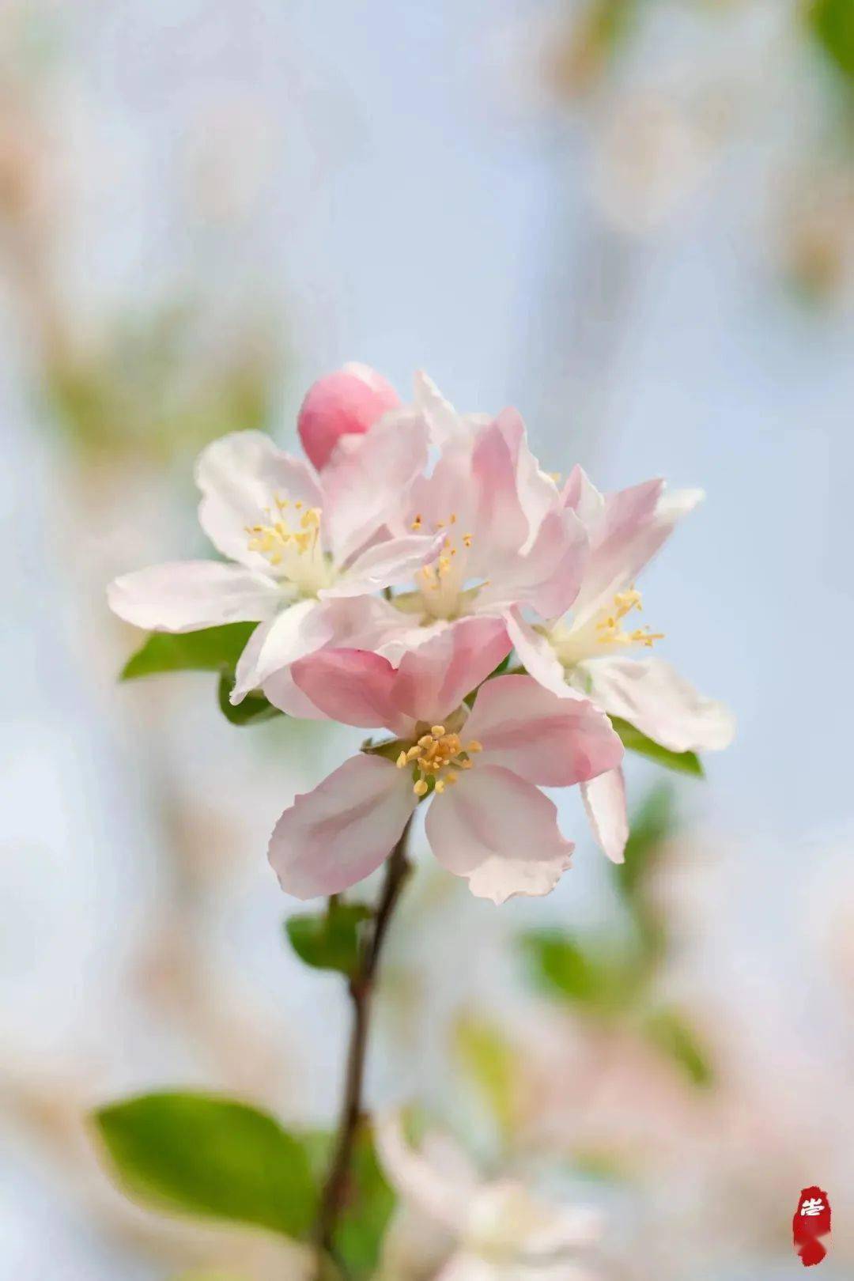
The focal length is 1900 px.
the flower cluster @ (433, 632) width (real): 2.7 inches
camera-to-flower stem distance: 9.9 inches
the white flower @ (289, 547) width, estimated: 1.7 inches
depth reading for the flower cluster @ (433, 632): 8.9 inches
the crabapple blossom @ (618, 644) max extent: 2.1 inches
